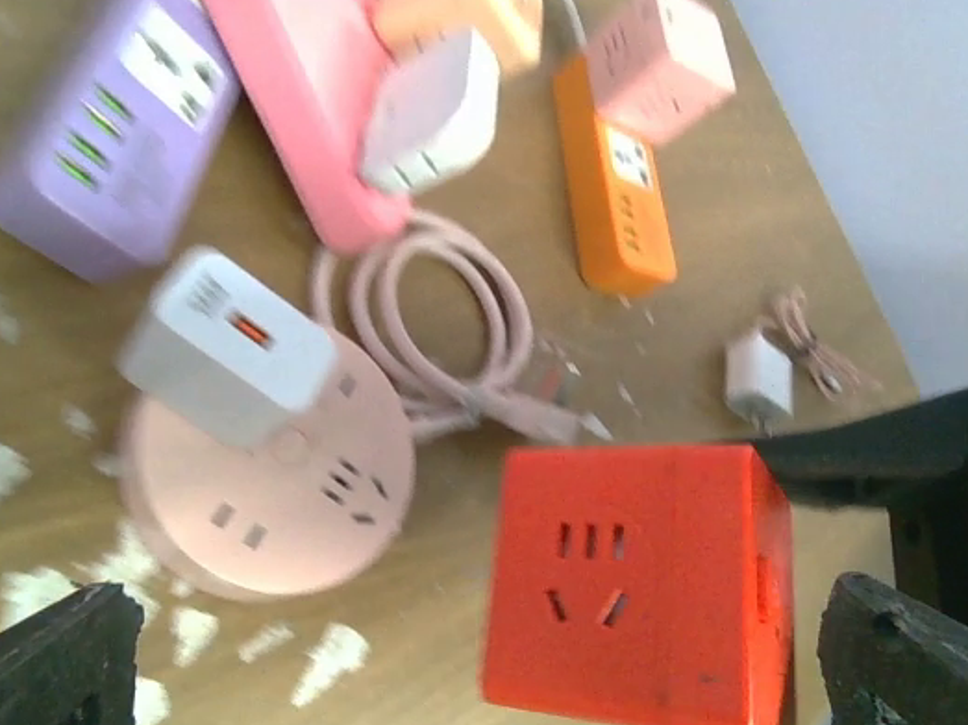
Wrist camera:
The red adapter, compared to the charger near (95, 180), appears on the right side in the image.
Along the image's vertical axis, the red adapter is displaced from the charger in this direction: down.
toward the charger, the camera-relative depth direction for the red adapter: farther
